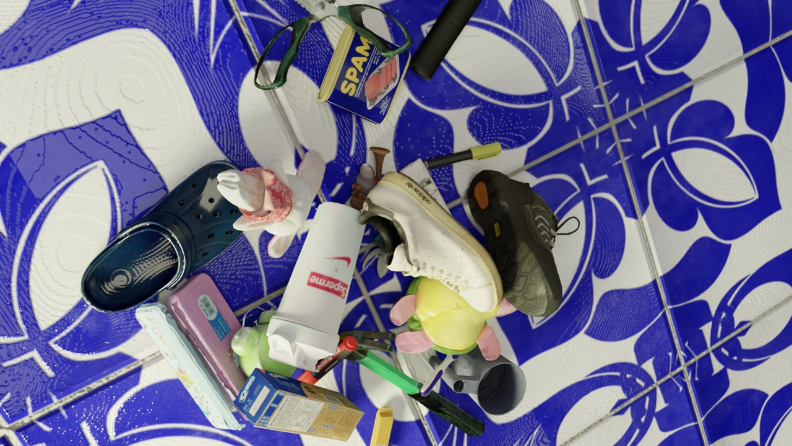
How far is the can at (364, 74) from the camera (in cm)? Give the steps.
Opposite edges: (351, 27), (320, 101)
Actual size across the view ≈ 11.1 cm
Size in pixels = √((351 − 320)² + (101 − 27)²) = 80 px
Focal length ≈ 570 px
Distance from the camera = focal length × actual size / size in pixels = 570 × 11.1 / 80 = 79.1 cm
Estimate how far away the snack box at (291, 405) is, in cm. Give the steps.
Opposite edges: (239, 392), (355, 426)
Actual size across the view ≈ 16.7 cm
Size in pixels = √((355 − 239)² + (426 − 392)²) = 121 px
Distance from the camera = focal length × actual size / size in pixels = 570 × 16.7 / 121 = 78.7 cm
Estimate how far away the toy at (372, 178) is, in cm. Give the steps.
Opposite edges: (382, 147), (354, 208)
Actual size across the view ≈ 9.7 cm
Size in pixels = √((382 − 354)² + (208 − 147)²) = 67 px
Distance from the camera = focal length × actual size / size in pixels = 570 × 9.7 / 67 = 82.5 cm
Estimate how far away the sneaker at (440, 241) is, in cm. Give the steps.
Opposite edges: (368, 192), (492, 311)
Actual size across the view ≈ 23.3 cm
Size in pixels = √((492 − 368)² + (311 − 192)²) = 172 px
Distance from the camera = focal length × actual size / size in pixels = 570 × 23.3 / 172 = 77.2 cm
